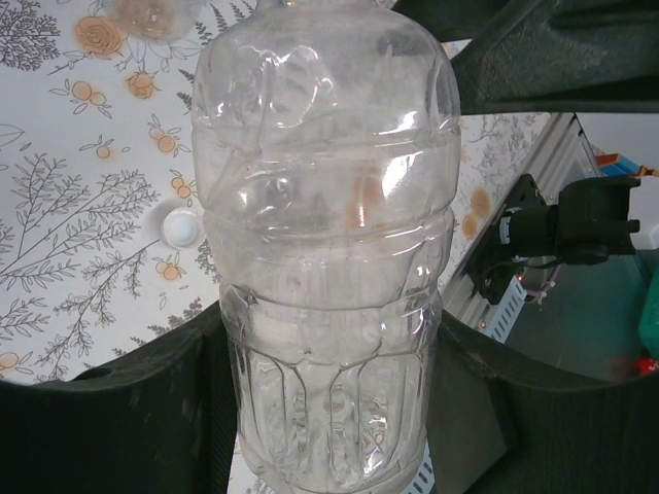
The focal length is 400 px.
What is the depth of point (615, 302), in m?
0.71
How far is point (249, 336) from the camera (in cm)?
10.0
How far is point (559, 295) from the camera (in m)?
0.60
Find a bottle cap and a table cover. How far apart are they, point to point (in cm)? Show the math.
Bottle cap: pixel (182, 226), depth ≈ 30.0 cm
Table cover: pixel (73, 154), depth ≈ 26.3 cm
Gap across the image ≈ 7.5 cm
Depth gap = 30.0 - 26.3 = 3.7 cm
Distance = sqrt(gap across the image^2 + depth gap^2) = sqrt(7.5^2 + 3.7^2) = 8.4 cm
